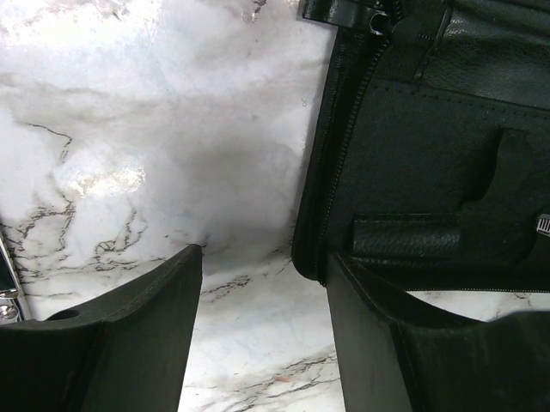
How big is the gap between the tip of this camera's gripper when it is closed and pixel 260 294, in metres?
0.032

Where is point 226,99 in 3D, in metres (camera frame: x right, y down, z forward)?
(-0.019, -0.041, 0.124)

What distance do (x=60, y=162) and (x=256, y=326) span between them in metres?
0.120

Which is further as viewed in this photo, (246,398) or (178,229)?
(246,398)

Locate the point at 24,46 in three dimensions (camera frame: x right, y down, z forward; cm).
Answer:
(-8.1, -5.2, 10.7)

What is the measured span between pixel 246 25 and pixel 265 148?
44 mm

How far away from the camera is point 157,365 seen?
0.307 feet

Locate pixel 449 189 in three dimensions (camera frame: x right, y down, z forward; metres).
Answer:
(0.077, -0.009, 0.150)

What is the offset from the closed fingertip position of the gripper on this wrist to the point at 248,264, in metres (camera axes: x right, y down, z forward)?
(-0.007, 0.007, 0.011)

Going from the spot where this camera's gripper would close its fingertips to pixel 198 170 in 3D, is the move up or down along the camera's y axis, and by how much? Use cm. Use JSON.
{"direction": "up", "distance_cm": 3.5}

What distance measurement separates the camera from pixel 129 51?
112 millimetres

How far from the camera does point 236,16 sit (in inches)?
4.43

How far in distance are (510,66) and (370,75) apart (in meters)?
0.057

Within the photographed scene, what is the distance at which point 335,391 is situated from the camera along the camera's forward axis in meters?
0.219

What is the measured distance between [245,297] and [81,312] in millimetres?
99

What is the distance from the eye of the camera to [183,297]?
0.387ft

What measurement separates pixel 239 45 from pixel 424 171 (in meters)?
0.091

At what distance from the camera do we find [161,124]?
0.125 metres

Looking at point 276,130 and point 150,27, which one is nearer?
point 150,27

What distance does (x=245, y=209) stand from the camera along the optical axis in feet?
0.481

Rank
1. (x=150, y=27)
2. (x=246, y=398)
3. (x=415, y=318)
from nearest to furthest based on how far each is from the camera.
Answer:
(x=415, y=318) → (x=150, y=27) → (x=246, y=398)

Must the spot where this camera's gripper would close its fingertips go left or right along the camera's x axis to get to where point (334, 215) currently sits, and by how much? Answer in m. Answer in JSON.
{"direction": "right", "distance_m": 0.031}

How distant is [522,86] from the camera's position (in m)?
0.131

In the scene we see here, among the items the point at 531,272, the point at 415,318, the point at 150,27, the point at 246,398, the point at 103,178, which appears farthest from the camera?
the point at 246,398

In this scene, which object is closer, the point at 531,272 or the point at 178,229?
the point at 178,229

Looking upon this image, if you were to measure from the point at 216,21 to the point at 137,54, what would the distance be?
0.096 feet

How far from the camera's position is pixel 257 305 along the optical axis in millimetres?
173
